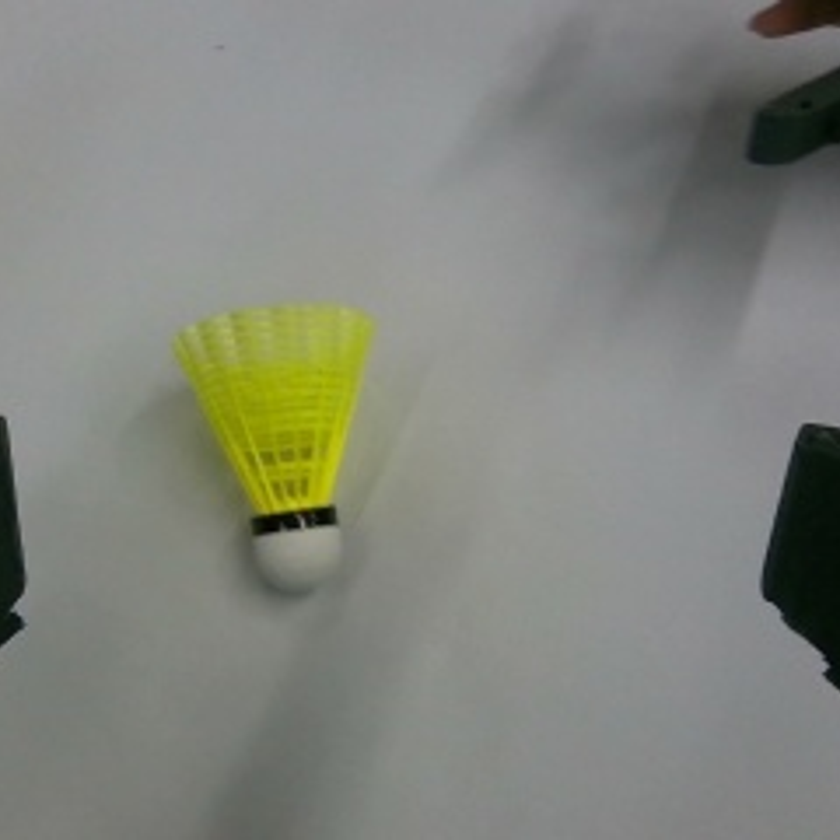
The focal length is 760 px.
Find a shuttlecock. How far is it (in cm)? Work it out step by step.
Position in the image: (281, 411)
Opposite edges: (274, 309), (274, 586)
Span in pixels = 586 - 309 = 277 px
Actual span ~ 8.1 cm
Depth = focal length * actual span / span in pixels = 760 * 8.1 / 277 = 22.2 cm
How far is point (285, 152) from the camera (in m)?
0.319
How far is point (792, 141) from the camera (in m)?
0.223
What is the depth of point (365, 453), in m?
0.261
